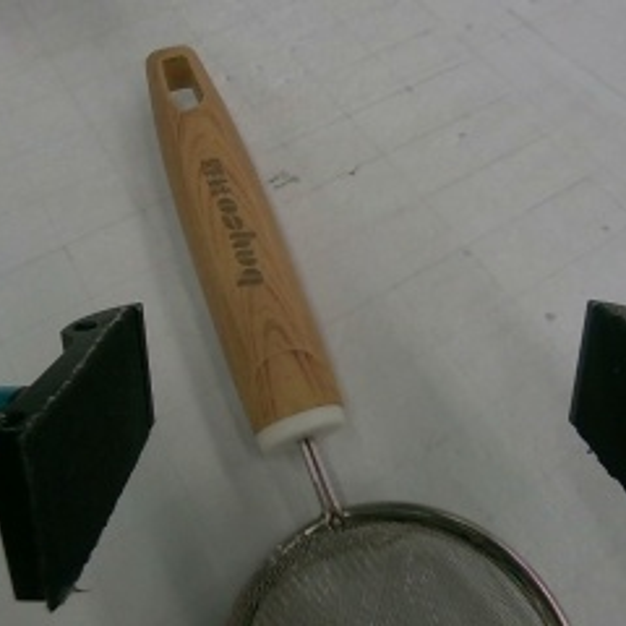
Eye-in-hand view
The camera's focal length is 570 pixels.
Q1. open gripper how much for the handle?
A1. 0.8 inches

